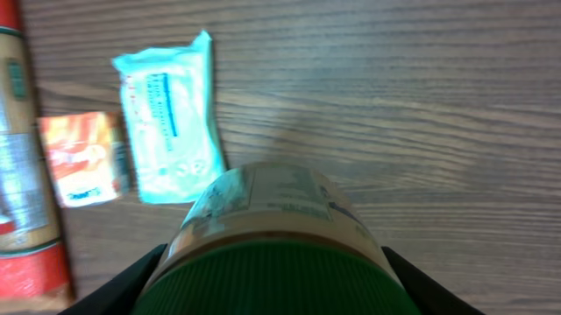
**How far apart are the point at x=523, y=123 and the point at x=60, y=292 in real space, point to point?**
425 mm

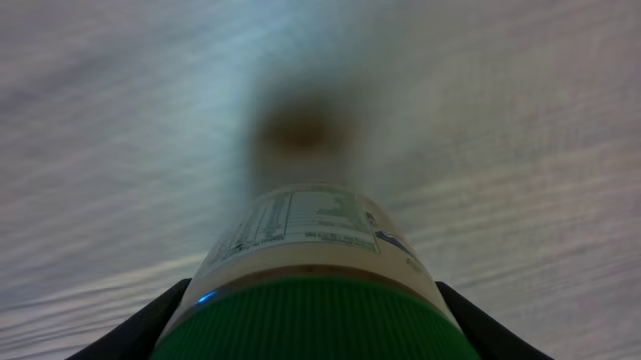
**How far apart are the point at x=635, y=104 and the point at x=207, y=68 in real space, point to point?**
236 mm

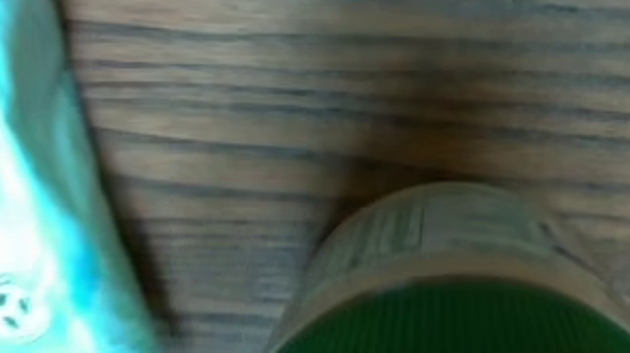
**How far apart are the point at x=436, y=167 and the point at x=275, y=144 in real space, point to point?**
34 mm

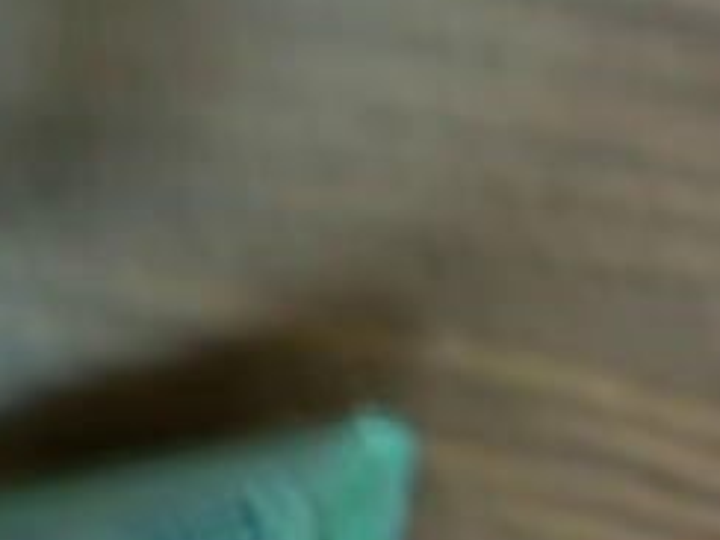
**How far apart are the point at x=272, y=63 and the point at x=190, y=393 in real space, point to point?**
51 mm

